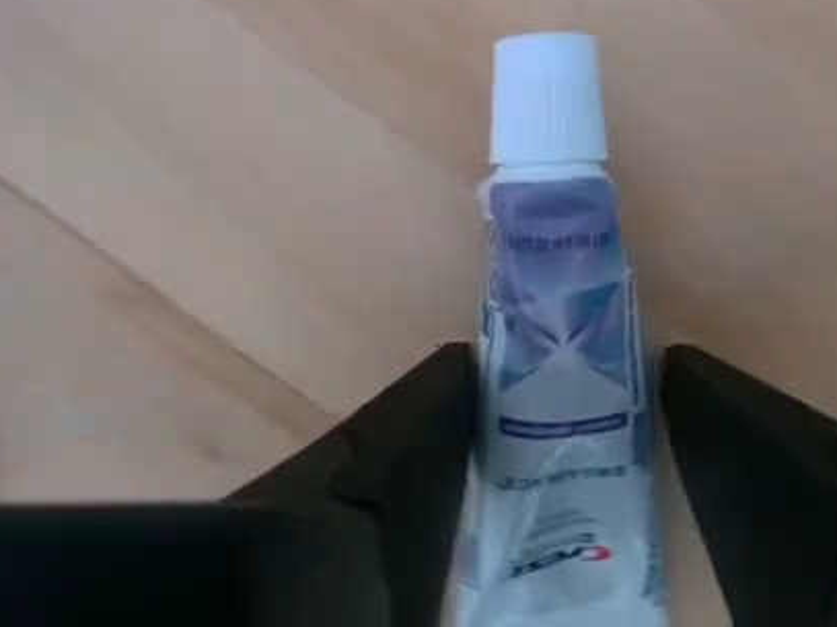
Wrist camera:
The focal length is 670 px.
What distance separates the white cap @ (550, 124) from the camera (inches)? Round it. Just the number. 4
